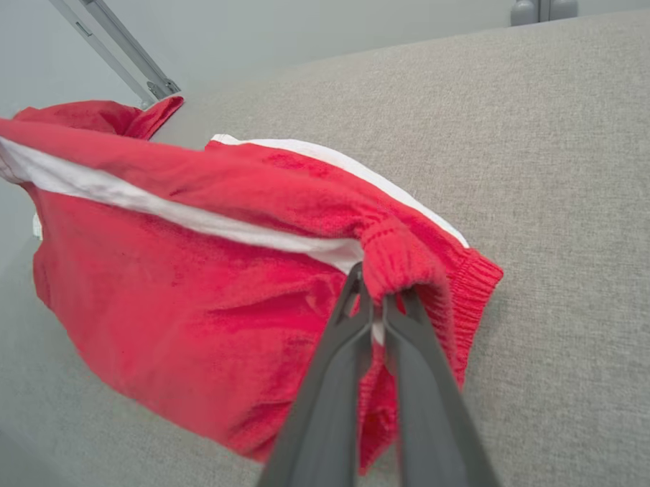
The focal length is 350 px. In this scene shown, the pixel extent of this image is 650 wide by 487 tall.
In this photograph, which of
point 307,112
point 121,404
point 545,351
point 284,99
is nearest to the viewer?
point 545,351

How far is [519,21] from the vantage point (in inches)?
23.03

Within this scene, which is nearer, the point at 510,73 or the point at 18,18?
the point at 510,73

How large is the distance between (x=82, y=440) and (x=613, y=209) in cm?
38.9

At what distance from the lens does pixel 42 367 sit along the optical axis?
336 millimetres

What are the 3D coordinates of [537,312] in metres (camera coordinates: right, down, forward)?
(0.106, 0.035, 0.165)

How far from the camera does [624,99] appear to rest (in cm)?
20.9

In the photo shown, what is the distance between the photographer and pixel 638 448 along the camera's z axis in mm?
124

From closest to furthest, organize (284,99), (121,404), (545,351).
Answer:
(545,351), (121,404), (284,99)

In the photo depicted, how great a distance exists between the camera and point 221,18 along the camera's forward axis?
857 mm

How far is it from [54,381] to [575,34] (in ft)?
1.759

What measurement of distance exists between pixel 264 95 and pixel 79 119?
214mm

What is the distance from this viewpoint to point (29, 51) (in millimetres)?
796

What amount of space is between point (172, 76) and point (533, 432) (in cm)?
124.4

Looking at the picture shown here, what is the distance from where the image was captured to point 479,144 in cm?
23.8

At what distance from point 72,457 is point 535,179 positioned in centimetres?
38.3

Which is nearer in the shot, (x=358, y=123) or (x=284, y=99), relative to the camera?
(x=358, y=123)

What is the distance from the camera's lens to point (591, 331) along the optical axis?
0.151 metres

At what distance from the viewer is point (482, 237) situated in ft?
0.653

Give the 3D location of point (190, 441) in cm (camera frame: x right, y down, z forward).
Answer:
(-8.2, 12.2, 22.6)

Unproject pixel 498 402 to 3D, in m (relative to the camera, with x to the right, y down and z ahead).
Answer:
(0.080, 0.074, 0.155)

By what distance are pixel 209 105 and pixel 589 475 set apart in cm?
52.0
